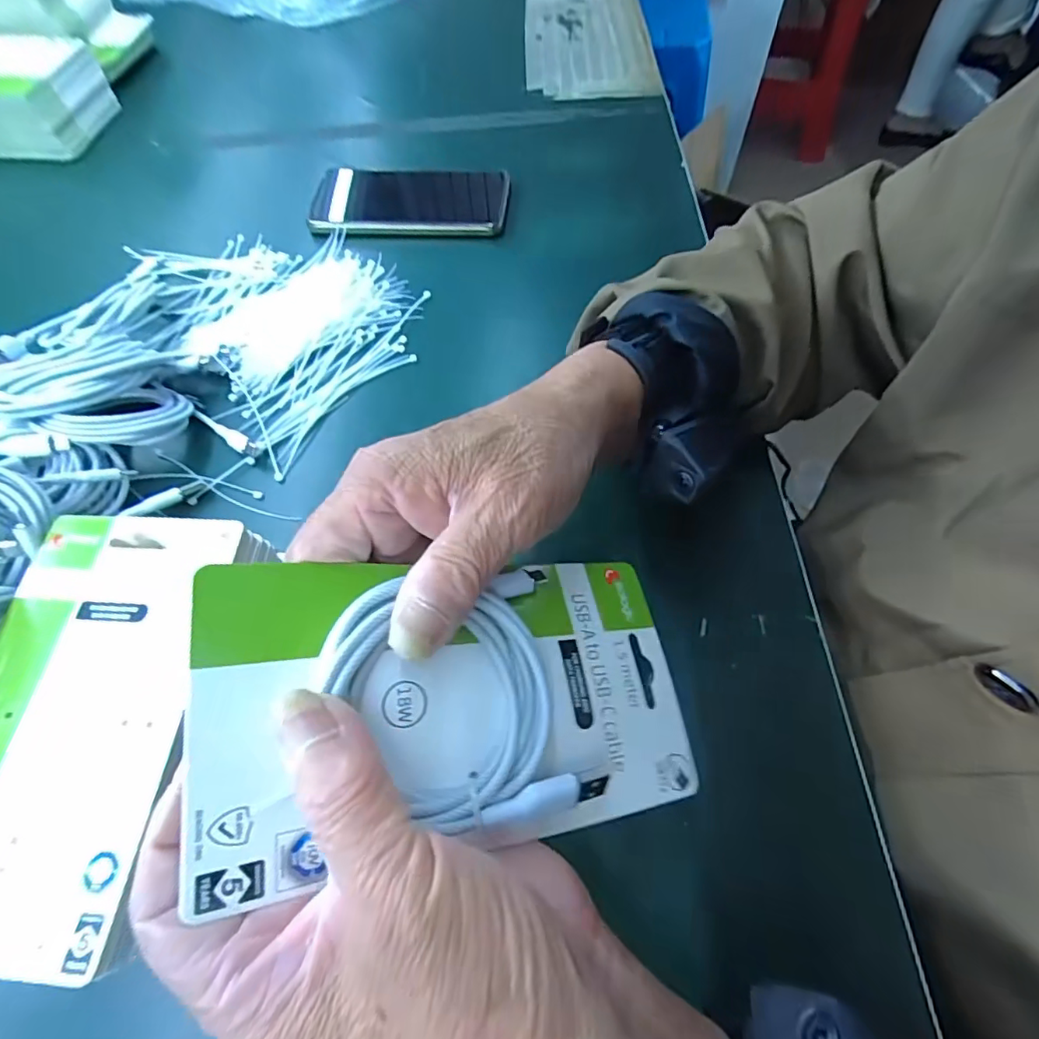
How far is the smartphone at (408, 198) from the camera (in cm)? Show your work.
Edges: (311, 202), (508, 207)
True size across the line of sight ≈ 16.8 cm
Apparent size = √((508 − 311)² + (207 − 202)²) = 197 px
Focal length ≈ 540 px
Distance = focal length × true size ÷ apparent size = 540 × 16.8 ÷ 197 = 46.1 cm
